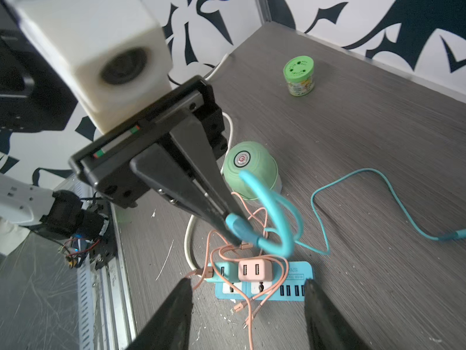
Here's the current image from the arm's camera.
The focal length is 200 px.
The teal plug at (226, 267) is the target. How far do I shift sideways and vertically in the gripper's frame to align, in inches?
1.7 inches left / 5.8 inches down

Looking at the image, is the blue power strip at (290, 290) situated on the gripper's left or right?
Right

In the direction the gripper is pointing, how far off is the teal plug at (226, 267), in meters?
Roughly 0.133 meters

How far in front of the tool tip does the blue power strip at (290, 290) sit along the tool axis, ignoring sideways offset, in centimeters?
Roughly 12.1 centimeters

